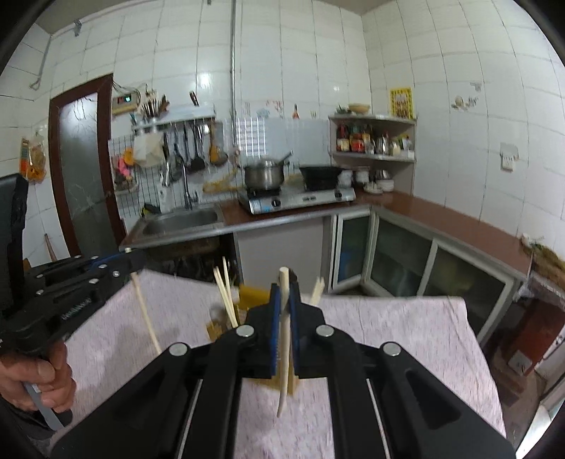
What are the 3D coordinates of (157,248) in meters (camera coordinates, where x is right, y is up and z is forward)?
(-0.670, -0.085, 1.020)

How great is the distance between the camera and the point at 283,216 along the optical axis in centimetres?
119.0

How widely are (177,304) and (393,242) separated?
130.2cm

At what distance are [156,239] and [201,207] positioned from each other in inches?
20.50

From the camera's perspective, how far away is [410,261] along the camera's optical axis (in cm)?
119.0

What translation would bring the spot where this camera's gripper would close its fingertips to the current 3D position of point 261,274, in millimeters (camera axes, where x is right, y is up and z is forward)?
(-131, -220, 1179)

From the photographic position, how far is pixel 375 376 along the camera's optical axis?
0.204ft

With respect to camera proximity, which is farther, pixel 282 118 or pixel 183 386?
pixel 282 118

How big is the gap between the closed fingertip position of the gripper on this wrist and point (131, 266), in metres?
0.14

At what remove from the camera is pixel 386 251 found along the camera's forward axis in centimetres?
139.0

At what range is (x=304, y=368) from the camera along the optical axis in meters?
0.07

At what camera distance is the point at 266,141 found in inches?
61.52

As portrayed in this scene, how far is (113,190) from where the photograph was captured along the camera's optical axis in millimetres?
1222

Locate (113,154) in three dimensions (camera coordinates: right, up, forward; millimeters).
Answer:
(-1218, 558, 1133)

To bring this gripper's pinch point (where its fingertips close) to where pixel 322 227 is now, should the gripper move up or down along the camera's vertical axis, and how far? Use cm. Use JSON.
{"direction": "up", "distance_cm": 6.6}

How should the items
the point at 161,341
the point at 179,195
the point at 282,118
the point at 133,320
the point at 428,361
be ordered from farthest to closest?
the point at 282,118, the point at 179,195, the point at 133,320, the point at 161,341, the point at 428,361

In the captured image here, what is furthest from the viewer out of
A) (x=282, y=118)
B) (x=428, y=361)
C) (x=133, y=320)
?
(x=282, y=118)

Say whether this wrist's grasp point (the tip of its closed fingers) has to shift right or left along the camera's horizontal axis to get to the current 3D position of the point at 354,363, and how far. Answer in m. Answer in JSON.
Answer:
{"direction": "right", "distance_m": 0.023}

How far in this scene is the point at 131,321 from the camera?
0.45 m

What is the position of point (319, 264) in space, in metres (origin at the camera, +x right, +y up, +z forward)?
(0.253, -0.224, 1.491)

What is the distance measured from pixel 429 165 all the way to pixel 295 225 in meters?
1.22

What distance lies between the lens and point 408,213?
119.6 centimetres

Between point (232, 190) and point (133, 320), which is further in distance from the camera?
point (232, 190)

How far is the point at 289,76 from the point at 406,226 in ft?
4.70

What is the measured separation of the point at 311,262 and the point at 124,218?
4.722ft

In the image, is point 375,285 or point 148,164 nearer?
point 148,164

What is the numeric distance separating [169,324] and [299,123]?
166.0cm
